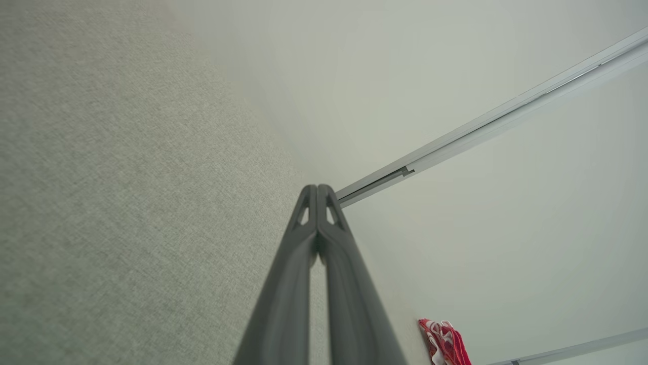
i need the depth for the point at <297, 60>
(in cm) 63.4cm
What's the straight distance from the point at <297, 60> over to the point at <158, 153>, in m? 0.518m
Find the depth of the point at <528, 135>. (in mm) 621mm
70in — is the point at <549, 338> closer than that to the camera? Yes
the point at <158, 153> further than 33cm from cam No
